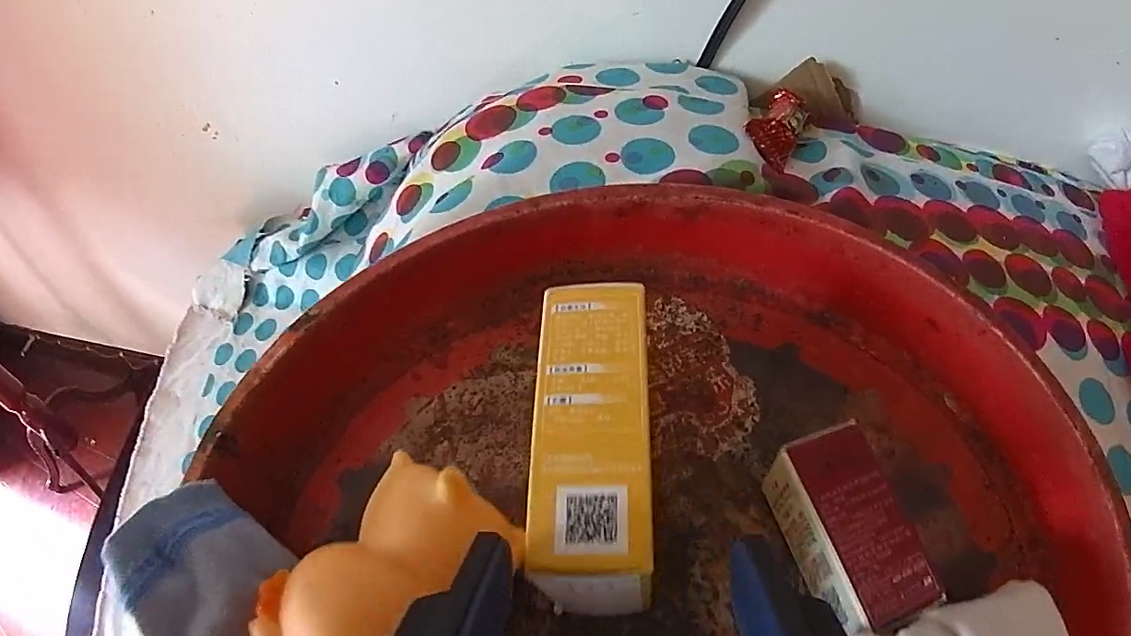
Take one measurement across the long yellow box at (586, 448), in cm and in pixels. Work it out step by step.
Real size ~ 2.9 cm
Endpoints: (532, 448), (649, 448)
Size in the image = 649 - 532 = 117 px
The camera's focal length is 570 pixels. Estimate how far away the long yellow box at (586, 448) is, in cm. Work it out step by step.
Depth = focal length * real size / size in the image = 570 * 2.9 / 117 = 14.1 cm
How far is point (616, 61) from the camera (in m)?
0.303
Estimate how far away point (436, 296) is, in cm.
21.2
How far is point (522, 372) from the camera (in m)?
0.213
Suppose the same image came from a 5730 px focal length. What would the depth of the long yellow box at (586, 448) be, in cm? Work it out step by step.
Depth = focal length * real size / size in the image = 5730 * 2.9 / 117 = 142.0 cm
